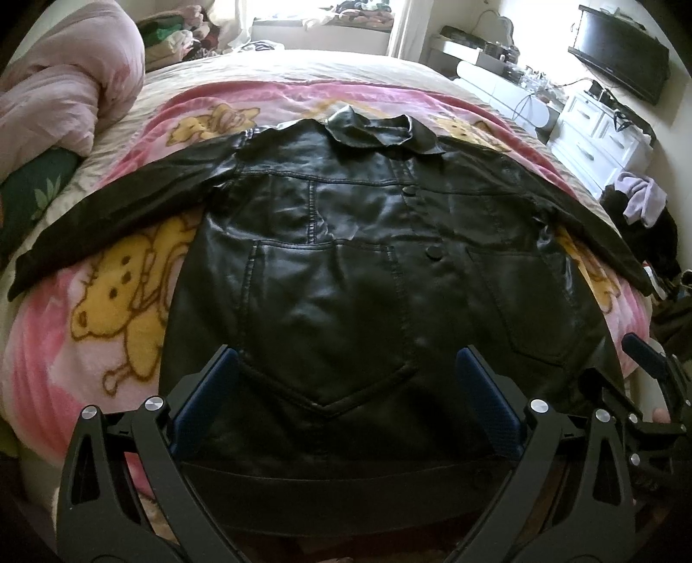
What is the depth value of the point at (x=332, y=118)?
around 39.2 centimetres
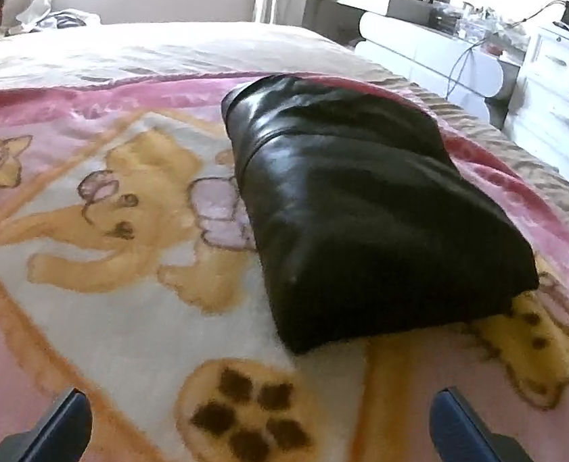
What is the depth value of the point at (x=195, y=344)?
around 26.5 centimetres
